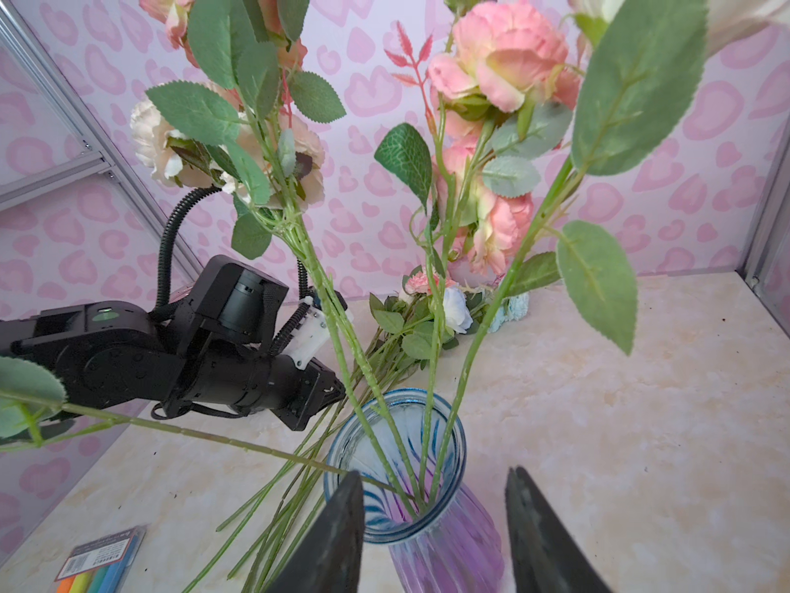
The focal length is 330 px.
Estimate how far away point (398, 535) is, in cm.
18.7
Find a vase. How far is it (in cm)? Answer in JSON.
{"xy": [444, 546], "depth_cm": 25.1}
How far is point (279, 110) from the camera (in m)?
0.214
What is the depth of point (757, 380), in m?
0.421
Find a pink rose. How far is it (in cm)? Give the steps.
Pixel: (503, 64)
Opposite edges: (431, 61), (568, 52)
Size in the image = sqrt((568 - 431)^2 + (61 - 52)^2) = 137 px
Actual size: about 6.0 cm
Distance from the camera = focal length * actual size / size in the image = 330 * 6.0 / 137 = 14.5 cm
